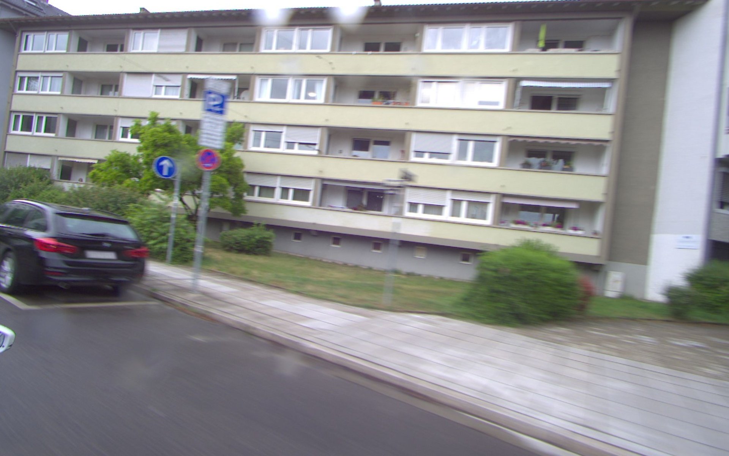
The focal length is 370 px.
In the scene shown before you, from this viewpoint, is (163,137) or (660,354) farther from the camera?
(163,137)

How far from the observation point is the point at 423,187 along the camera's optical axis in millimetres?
19198

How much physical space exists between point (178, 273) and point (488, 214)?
14152mm

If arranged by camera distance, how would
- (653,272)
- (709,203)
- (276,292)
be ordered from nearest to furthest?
(276,292) < (709,203) < (653,272)

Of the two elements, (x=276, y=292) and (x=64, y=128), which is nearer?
(x=276, y=292)

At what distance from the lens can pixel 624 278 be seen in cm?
1720

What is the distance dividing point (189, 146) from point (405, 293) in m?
12.6

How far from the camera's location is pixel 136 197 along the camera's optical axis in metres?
13.1

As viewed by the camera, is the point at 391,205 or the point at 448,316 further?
the point at 391,205

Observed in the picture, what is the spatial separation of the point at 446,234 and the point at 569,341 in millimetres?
11776

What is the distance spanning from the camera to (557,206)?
58.4 feet

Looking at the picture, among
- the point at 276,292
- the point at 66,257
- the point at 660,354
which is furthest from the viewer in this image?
the point at 276,292

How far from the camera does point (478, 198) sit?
60.8 feet

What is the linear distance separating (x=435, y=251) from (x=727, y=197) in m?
12.2

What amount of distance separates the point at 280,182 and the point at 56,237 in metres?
15.9

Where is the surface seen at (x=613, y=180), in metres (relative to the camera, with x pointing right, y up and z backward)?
(11.17, 2.50, -16.96)

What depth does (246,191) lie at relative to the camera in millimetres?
18340

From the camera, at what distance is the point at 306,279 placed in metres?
10.5

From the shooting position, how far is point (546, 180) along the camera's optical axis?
697 inches

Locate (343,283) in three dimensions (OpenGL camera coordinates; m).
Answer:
(-0.64, -1.26, -10.81)

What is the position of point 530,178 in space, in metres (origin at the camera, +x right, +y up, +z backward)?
(7.84, 2.73, -17.88)

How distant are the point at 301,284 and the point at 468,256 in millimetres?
11922

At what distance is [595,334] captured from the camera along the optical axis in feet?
26.1
